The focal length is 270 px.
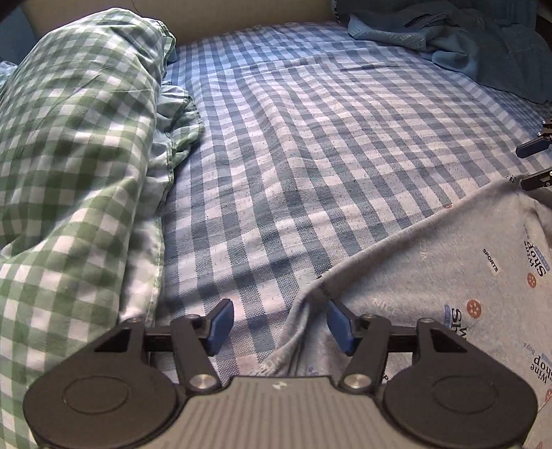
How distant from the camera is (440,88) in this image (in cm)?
37.6

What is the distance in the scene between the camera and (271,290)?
19.3cm

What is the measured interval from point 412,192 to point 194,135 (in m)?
0.250

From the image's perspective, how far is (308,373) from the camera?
6.27 inches

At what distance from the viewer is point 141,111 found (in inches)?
7.86

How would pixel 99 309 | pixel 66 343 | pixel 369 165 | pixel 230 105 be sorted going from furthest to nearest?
pixel 230 105
pixel 369 165
pixel 99 309
pixel 66 343

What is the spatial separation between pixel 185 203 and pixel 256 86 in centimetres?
23.0

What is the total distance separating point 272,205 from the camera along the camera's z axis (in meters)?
0.235

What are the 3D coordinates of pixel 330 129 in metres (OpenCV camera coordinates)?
(0.064, -0.114, 0.296)

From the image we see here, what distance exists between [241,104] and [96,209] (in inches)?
10.36

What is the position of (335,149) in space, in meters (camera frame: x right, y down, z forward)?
(0.065, -0.083, 0.275)

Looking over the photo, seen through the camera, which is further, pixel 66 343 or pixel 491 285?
pixel 491 285

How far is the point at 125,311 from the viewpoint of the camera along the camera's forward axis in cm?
13.7

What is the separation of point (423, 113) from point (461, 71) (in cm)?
29.2

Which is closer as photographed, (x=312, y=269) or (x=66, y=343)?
(x=66, y=343)

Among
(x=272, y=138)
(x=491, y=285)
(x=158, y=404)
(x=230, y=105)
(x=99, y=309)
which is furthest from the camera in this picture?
(x=230, y=105)

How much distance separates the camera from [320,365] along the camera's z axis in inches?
6.34

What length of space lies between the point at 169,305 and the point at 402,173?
0.836ft

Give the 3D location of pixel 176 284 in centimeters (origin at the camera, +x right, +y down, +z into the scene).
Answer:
(-8.1, 4.8, 19.9)

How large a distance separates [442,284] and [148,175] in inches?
10.77

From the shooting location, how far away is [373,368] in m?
0.062

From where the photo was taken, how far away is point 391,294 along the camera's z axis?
0.185m
